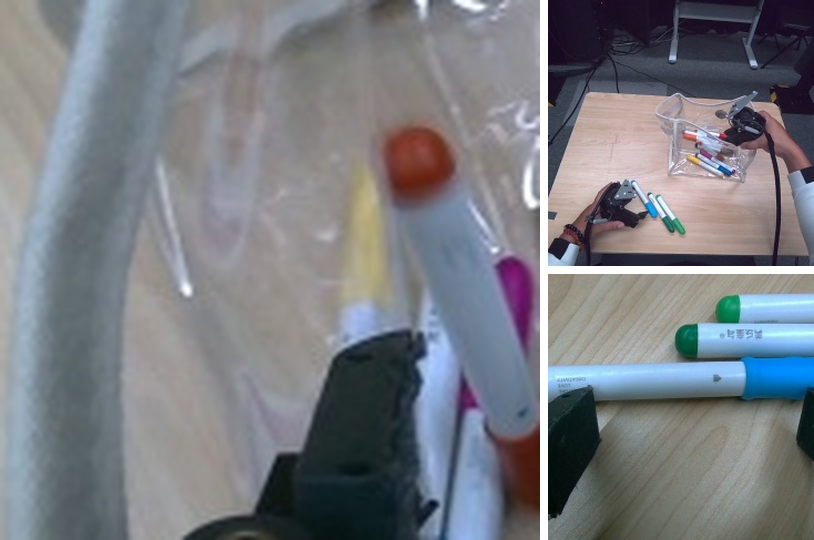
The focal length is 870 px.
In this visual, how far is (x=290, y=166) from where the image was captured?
27.9 centimetres

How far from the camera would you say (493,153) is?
0.896 feet

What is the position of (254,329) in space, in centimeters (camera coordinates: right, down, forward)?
(-0.4, 1.8, 26.5)

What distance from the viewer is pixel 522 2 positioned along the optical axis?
0.287 metres

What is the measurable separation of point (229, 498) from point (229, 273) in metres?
0.066

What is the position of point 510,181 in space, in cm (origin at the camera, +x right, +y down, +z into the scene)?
(7.6, -2.8, 27.0)

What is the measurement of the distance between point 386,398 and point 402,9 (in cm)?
22.3

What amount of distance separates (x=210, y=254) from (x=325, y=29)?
0.272 ft

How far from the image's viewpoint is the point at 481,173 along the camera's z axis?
10.70 inches

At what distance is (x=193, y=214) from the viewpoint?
0.277 metres

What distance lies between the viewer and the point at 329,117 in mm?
282

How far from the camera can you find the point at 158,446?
25.9 cm

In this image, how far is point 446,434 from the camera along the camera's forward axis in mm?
242

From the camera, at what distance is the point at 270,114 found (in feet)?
0.931

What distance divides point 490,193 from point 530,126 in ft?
0.089

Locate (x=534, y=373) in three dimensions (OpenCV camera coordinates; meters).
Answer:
(0.079, 0.031, 0.252)

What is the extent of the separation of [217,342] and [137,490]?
0.048m
